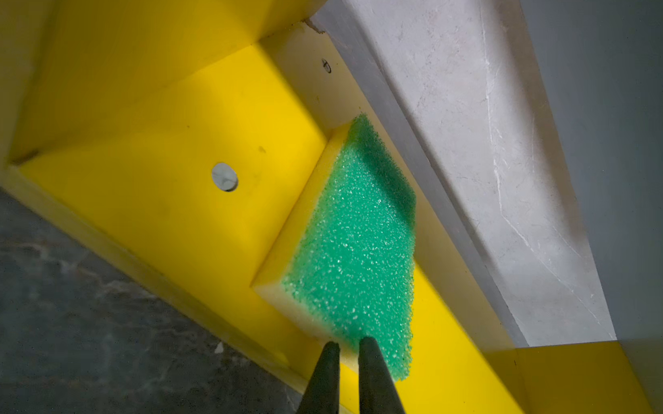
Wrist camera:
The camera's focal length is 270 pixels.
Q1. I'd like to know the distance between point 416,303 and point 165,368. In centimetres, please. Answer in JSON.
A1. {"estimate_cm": 15}

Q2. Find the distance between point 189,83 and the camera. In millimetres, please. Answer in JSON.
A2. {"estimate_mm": 99}

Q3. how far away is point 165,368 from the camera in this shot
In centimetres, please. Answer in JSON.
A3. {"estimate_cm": 8}

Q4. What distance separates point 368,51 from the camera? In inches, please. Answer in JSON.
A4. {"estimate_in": 13}

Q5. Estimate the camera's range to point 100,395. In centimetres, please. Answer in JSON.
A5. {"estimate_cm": 7}

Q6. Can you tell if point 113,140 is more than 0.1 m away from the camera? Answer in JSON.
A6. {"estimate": false}

